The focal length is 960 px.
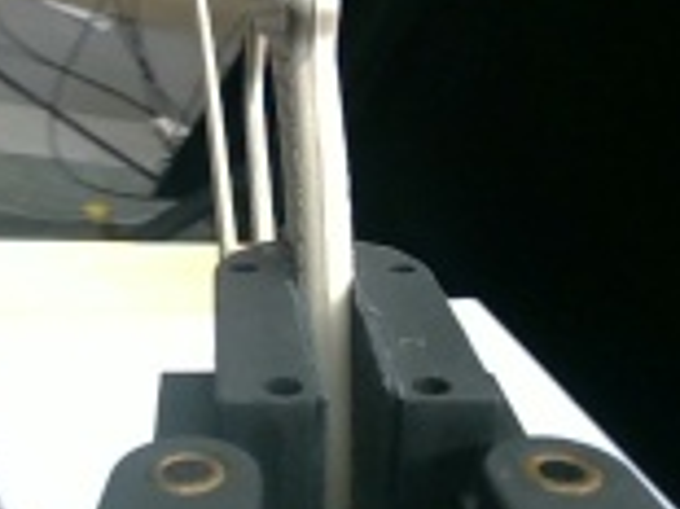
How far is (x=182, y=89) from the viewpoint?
2.159 m

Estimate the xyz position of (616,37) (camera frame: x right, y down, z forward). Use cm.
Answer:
(38.0, -30.3, 137.3)

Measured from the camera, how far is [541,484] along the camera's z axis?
72 mm

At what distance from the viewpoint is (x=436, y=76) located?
157.3cm

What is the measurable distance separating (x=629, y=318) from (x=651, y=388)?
9.8cm

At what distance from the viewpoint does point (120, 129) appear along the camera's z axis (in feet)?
7.237

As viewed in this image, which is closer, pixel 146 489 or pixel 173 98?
pixel 146 489

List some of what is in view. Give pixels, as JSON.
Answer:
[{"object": "thin hanger", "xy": [313, 256]}]

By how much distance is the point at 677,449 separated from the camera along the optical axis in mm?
1307

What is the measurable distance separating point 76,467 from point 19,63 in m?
1.956

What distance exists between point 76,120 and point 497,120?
1071mm

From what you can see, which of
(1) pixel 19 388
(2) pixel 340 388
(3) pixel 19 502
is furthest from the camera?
(1) pixel 19 388

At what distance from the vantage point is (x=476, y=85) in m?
1.522

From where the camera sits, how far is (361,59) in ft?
5.319

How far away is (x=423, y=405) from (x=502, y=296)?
1.417 m

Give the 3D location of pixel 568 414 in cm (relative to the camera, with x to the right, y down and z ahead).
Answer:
(18.0, 12.9, 78.9)

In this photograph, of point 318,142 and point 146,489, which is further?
point 318,142

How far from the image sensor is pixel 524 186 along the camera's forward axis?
1463mm
